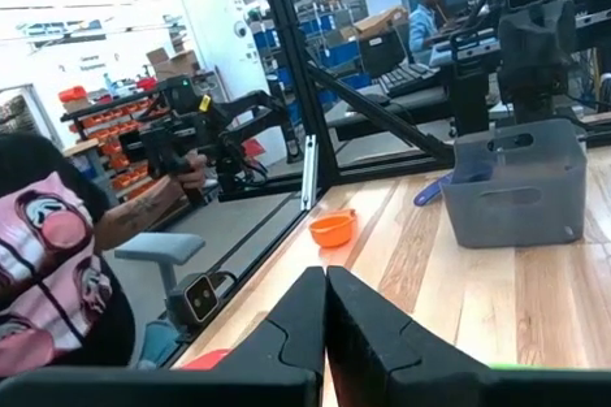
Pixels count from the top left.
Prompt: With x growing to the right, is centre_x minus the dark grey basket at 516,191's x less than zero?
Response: Yes

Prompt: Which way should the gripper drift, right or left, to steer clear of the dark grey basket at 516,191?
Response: Left

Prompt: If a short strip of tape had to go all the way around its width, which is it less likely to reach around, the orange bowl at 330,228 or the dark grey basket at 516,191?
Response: The dark grey basket

